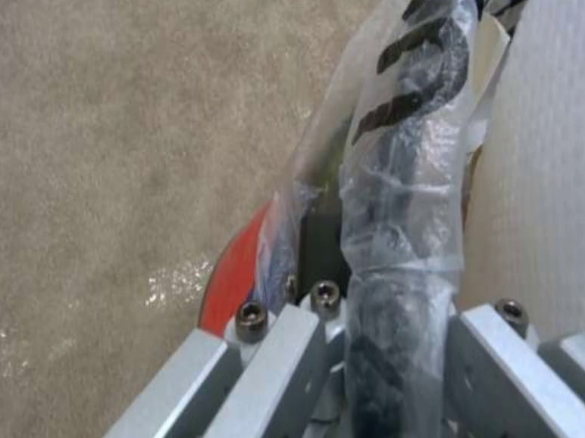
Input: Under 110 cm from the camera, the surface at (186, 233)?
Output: yes
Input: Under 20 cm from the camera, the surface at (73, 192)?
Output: no
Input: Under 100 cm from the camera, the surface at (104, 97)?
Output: yes
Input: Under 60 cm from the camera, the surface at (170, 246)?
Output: yes
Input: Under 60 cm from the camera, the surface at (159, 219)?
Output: yes
